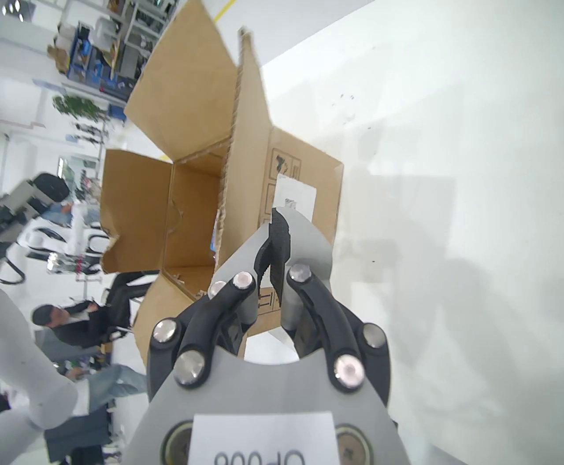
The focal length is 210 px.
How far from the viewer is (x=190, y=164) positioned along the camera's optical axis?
41.9cm

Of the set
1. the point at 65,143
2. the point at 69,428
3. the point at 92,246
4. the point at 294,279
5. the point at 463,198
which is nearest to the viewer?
the point at 294,279

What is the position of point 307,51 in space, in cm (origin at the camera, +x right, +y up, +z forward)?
(6.6, 33.3, 39.4)

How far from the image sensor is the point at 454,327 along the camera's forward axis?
0.212m

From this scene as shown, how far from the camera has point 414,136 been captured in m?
0.253

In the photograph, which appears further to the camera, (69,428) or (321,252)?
(69,428)

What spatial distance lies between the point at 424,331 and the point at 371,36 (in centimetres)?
41.9

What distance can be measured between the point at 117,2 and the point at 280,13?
12.086ft

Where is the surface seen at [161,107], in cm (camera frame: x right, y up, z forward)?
(-15.9, 16.2, 29.0)

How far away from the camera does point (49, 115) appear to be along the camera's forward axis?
4.163 m

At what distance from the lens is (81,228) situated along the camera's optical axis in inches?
64.00

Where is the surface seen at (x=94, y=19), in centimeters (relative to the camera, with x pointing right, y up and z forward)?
(-319.7, 362.4, 331.1)

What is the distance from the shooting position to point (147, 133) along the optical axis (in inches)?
14.99

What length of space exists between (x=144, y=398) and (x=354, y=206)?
3880mm

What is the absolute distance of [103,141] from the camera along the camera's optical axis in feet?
16.114

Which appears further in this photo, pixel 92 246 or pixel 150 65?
pixel 92 246

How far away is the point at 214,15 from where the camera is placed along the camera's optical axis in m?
2.217

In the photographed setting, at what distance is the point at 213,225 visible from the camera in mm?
501

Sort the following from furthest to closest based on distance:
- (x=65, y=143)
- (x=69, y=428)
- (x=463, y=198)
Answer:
(x=65, y=143)
(x=69, y=428)
(x=463, y=198)

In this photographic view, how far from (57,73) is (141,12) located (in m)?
2.160

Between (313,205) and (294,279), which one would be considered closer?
(294,279)

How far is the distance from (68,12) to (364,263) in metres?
6.130

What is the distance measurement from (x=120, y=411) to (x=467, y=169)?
568.9cm
